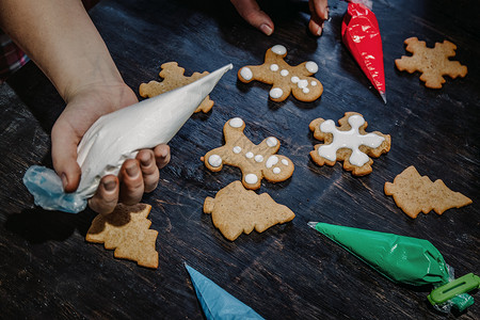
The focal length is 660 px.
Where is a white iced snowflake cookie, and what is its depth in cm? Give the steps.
Position in the image: (348, 143)
Opposite edges: (314, 136), (387, 152)
Size in the image = sqrt((387 - 314)**2 + (152 - 136)**2) = 75 px
True size ~ 7.7 cm
Distance = focal length * true size / size in the image = 660 * 7.7 / 75 = 67.8 cm
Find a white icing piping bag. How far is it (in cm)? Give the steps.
Position in the image: (120, 143)
Opposite edges: (36, 201), (230, 64)
Size in the image = sqrt((230 - 36)**2 + (201 - 64)**2) = 237 px
True size ~ 19.5 cm
Distance = focal length * true size / size in the image = 660 * 19.5 / 237 = 54.3 cm
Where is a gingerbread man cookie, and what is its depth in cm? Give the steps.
Position in the image: (250, 157)
Opposite edges: (210, 150), (292, 173)
Size in the image = sqrt((292 - 210)**2 + (173 - 150)**2) = 85 px
True size ~ 8.4 cm
Distance = focal length * true size / size in the image = 660 * 8.4 / 85 = 65.2 cm
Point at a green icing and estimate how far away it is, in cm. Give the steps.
Position in the image: (392, 254)
Opposite edges: (315, 226), (448, 275)
Size in the image = sqrt((448 - 315)**2 + (275 - 226)**2) = 142 px
True size ~ 12.8 cm
Distance = focal length * true size / size in the image = 660 * 12.8 / 142 = 59.5 cm
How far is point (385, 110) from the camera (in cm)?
71.3
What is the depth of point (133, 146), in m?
0.540
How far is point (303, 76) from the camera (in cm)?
72.5
